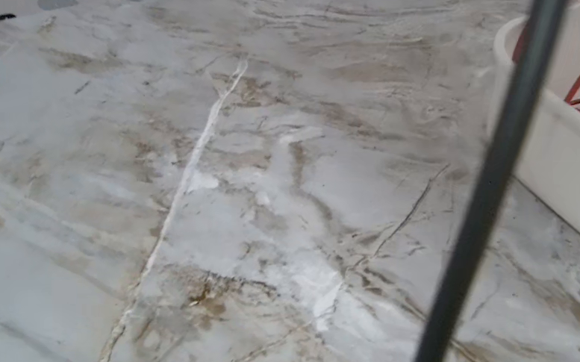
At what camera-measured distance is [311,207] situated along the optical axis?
0.942ft

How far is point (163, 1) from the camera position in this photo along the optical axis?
1.573 ft

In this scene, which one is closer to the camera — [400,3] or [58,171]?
[58,171]

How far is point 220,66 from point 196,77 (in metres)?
0.022

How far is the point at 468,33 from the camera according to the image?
44.3 centimetres

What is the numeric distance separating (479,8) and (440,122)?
7.41 inches

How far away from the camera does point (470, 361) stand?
21.1cm

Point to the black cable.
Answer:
[480, 207]

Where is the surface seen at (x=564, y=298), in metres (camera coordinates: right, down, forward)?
(0.139, 0.055, 0.235)

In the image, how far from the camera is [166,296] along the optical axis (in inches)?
9.64

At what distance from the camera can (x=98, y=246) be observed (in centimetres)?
26.9

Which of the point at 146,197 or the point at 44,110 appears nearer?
the point at 146,197

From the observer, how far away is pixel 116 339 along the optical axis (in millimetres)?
228

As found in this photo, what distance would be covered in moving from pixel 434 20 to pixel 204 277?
0.323 meters

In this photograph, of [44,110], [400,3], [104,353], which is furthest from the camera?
[400,3]

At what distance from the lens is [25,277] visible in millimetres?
256

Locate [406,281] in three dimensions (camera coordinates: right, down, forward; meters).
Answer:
(0.059, 0.048, 0.246)

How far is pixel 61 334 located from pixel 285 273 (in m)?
0.103
